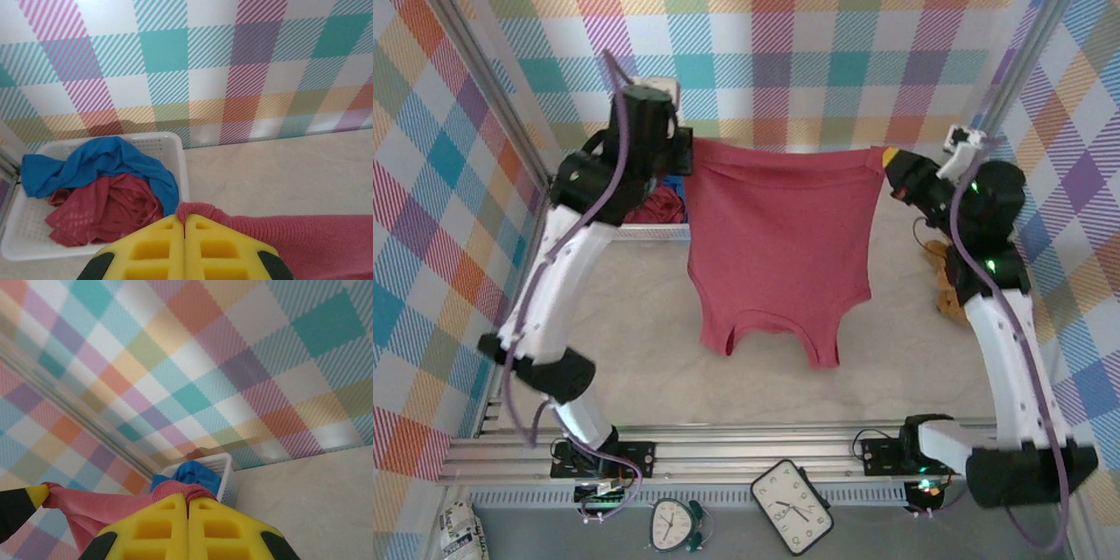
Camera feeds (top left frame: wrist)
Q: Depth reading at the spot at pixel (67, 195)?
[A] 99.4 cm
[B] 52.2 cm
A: [B]
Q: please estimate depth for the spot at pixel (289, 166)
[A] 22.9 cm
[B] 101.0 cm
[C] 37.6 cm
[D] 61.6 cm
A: [D]
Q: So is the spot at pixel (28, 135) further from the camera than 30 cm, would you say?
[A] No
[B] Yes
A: [B]
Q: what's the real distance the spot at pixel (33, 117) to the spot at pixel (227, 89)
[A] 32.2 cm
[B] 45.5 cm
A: [B]
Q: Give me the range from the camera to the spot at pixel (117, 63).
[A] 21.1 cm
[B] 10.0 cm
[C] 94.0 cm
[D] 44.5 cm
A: [D]
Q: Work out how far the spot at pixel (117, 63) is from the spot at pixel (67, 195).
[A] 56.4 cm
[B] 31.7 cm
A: [B]
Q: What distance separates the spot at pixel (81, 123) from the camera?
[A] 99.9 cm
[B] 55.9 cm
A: [B]
